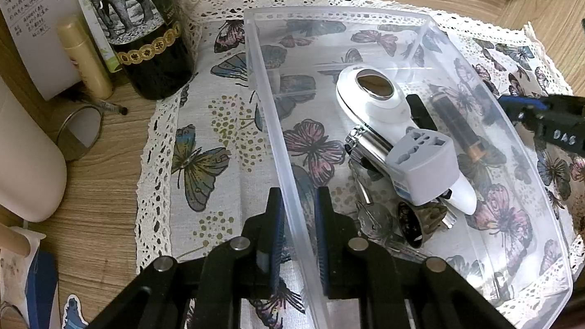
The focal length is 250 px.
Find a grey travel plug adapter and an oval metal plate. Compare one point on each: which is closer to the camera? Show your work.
Grey travel plug adapter: pixel (420, 157), depth: about 12.9 cm
Oval metal plate: pixel (375, 95), depth: about 17.4 cm
Comparison: 12.9 < 17.4
Closer: grey travel plug adapter
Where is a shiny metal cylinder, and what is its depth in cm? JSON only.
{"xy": [367, 145], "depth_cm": 17.5}
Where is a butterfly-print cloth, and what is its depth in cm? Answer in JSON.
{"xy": [202, 162], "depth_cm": 17.8}
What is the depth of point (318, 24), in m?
0.176
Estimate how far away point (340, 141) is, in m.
0.195
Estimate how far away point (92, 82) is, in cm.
19.2
